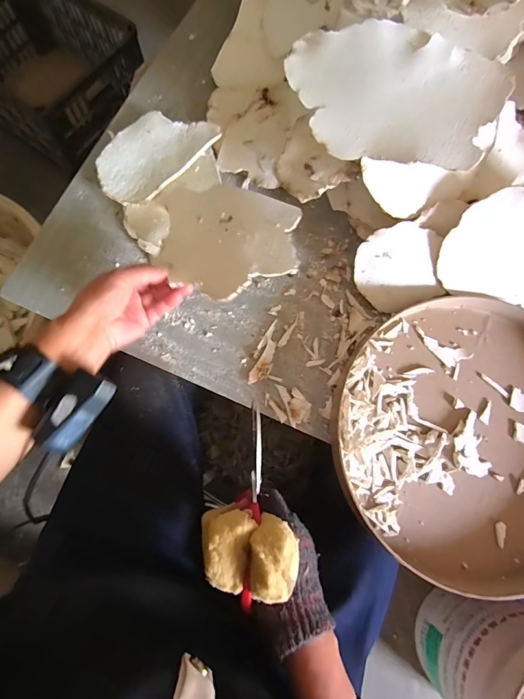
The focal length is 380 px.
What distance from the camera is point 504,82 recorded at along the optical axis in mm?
323

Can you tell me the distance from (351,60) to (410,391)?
13.28 inches

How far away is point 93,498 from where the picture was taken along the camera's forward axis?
0.464m

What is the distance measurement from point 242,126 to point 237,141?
0.075 ft

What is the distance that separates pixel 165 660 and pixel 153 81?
0.655 meters

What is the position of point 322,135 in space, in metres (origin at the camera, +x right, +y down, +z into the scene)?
(0.059, -0.208, 0.368)

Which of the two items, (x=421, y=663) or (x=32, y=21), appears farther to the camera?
(x=32, y=21)

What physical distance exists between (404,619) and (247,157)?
996 mm

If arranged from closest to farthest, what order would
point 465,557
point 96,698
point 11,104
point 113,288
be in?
point 96,698, point 113,288, point 465,557, point 11,104

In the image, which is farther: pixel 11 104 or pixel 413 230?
pixel 11 104

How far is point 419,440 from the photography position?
42.2 cm

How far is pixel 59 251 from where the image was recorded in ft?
1.531

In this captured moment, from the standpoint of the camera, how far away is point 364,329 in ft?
1.486

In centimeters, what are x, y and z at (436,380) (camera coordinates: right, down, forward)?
(20.3, 3.7, 44.1)

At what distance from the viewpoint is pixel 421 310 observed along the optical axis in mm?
454

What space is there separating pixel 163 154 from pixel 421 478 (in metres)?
0.495

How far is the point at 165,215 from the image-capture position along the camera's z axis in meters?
0.456

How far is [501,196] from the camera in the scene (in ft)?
1.225

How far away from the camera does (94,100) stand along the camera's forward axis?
913 mm

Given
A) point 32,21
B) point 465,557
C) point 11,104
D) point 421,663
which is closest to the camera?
point 465,557

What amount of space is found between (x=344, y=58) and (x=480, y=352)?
343 mm

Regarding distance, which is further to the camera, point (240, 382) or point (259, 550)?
point (240, 382)

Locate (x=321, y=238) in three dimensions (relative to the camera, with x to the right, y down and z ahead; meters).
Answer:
(0.076, -0.143, 0.486)
